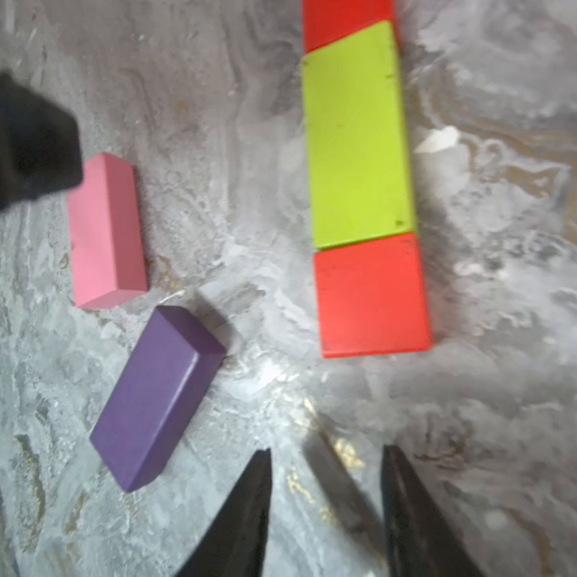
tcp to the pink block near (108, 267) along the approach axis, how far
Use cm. Only counting the approach direction, the pink block near (108, 267) is forward of the fingertip plane by 6 centimeters.
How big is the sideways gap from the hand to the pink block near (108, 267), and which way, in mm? The lateral move that lines the hand up with the pink block near (108, 267) is 92 millimeters to the left.
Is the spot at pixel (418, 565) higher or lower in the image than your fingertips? The spot at pixel (418, 565) is lower in the image.
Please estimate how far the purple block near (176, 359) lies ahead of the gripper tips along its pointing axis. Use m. The gripper's remaining advance to be level with the purple block near (176, 359) is 0.03 meters.
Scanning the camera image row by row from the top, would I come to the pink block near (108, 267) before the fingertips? Yes.
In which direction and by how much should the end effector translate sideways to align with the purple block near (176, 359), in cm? Measured left/right from the fingertips, the purple block near (176, 359) sits 6 centimeters to the left.
